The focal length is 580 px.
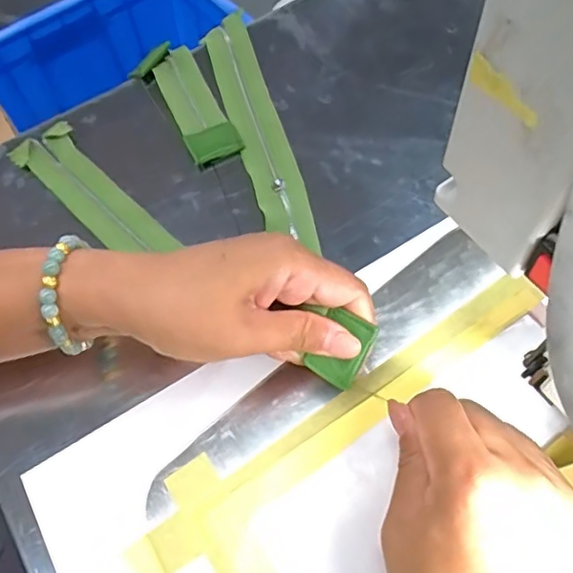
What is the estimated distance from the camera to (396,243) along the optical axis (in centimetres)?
34.9

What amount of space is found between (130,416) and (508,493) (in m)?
0.191

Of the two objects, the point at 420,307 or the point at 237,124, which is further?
the point at 237,124

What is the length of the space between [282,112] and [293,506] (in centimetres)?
26.3

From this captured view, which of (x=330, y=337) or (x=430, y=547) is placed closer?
(x=430, y=547)

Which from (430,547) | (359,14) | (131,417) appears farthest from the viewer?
(359,14)

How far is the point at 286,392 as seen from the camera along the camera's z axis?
30.7 cm

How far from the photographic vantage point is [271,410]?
303 millimetres

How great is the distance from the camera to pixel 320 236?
0.359 metres

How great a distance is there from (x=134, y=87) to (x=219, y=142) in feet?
0.287

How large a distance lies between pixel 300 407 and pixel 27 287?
0.146 meters

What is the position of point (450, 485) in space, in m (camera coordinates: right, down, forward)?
(0.062, 0.076, 0.221)

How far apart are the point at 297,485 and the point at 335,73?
0.956ft

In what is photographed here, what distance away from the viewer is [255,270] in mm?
262

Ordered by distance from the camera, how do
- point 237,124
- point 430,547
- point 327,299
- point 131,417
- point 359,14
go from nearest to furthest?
point 430,547, point 327,299, point 131,417, point 237,124, point 359,14

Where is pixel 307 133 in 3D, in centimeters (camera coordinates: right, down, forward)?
(1.5, -10.5, 39.9)

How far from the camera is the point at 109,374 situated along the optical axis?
1.140ft

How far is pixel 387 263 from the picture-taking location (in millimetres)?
343

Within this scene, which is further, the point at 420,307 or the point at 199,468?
the point at 420,307

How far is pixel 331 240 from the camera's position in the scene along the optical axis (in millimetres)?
355

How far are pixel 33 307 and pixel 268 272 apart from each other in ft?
0.359

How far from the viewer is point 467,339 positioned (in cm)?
31.5

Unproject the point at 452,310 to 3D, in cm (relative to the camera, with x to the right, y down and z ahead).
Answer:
(9.2, 1.4, 32.3)
